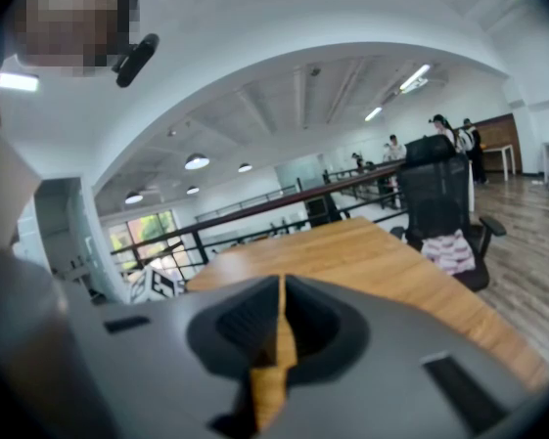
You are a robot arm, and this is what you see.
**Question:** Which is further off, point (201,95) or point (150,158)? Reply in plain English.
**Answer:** Of point (201,95) and point (150,158), the more remote from the camera is point (150,158).

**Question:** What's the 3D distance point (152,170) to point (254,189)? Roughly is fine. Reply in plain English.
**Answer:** In the real scene, point (152,170) and point (254,189) are separated by 4.2 m, point to point.

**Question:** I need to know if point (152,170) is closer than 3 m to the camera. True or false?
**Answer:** False

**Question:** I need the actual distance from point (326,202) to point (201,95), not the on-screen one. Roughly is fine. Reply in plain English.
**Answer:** The distance of point (326,202) from point (201,95) is about 1.5 m.

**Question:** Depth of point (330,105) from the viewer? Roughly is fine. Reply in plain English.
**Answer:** The distance from the camera to point (330,105) is 4.1 m.

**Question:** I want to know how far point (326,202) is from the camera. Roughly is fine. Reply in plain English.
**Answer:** Seen from the camera, point (326,202) lies at a depth of 1.1 m.

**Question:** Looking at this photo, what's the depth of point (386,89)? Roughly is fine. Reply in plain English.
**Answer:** The distance from the camera to point (386,89) is 2.9 m.

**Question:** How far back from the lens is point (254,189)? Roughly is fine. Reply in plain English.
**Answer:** The estimated depth of point (254,189) from the camera is 6.4 m.

